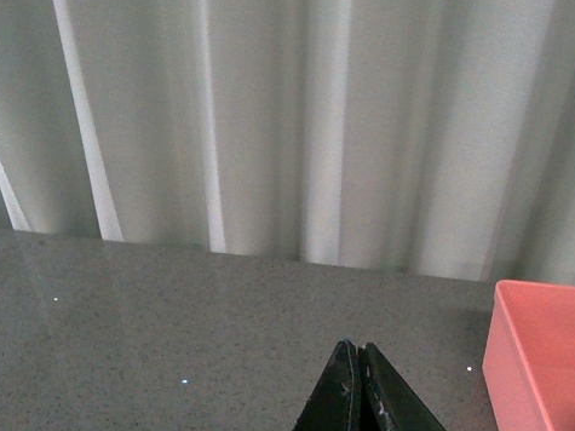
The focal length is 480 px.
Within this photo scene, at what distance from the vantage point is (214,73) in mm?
554

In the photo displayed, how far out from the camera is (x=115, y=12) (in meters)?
0.568

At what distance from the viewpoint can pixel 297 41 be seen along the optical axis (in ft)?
1.891

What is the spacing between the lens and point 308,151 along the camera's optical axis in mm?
627

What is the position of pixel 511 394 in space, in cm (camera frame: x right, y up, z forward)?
(18.7, -14.9, 38.7)

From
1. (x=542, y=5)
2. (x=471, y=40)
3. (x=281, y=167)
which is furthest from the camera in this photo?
(x=281, y=167)

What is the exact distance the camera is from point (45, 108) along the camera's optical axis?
670mm

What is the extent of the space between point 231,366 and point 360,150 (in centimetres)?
28.8

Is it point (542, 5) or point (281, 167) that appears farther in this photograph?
point (281, 167)

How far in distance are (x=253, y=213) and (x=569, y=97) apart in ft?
1.367

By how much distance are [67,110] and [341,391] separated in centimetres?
70.2

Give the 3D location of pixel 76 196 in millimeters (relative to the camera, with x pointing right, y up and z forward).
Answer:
(-320, 28, 744)

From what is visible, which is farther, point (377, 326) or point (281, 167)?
point (281, 167)

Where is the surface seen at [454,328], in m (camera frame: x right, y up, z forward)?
(0.195, -0.132, 0.550)

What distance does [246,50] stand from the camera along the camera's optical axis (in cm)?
55.9

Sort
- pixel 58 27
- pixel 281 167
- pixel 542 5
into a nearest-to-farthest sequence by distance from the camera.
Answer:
pixel 542 5, pixel 58 27, pixel 281 167

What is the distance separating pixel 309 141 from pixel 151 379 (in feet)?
1.104

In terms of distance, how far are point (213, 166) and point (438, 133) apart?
28.1 cm

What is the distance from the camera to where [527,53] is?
0.500 m

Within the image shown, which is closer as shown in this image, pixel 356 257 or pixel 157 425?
pixel 157 425

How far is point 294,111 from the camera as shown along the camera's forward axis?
62.0 cm

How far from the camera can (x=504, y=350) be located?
41.5 cm

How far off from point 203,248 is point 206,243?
11 mm
